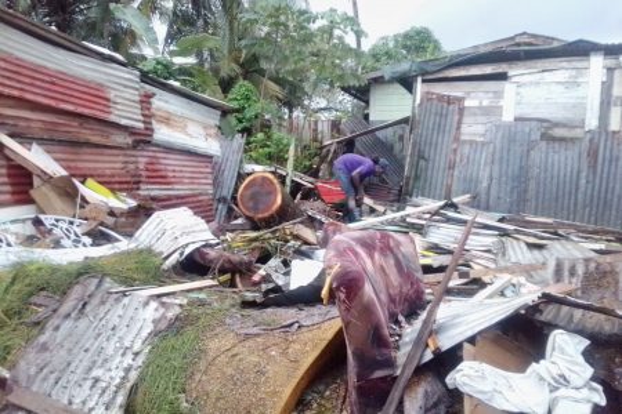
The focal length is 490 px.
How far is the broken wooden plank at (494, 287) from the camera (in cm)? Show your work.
Edge pixels: (478, 300), (510, 275)
Actual span ≈ 30.2 cm
Apparent span = sqrt((510 - 478)^2 + (300 - 275)^2) = 41 px
Depth = focal length * actual span / apparent span = 490 * 30.2 / 41 = 360.9 cm
